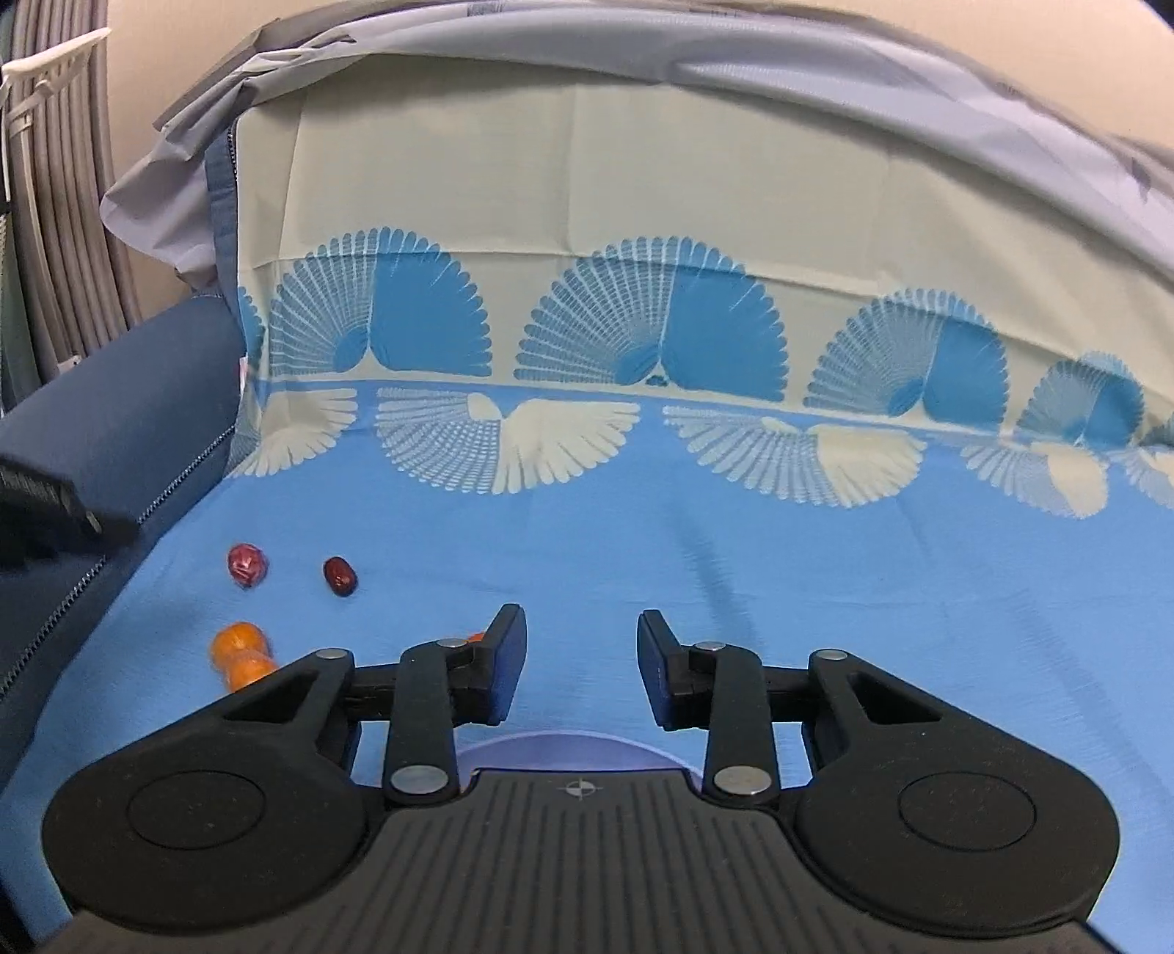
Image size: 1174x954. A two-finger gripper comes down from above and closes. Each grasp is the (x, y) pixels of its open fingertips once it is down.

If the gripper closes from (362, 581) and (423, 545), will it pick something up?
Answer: No

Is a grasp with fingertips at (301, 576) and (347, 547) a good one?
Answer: No

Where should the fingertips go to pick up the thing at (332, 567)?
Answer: [[320, 596], [365, 568]]

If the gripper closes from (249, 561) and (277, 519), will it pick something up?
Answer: No

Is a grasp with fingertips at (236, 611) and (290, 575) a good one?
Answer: No

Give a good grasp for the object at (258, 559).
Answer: [[227, 591], [279, 559]]

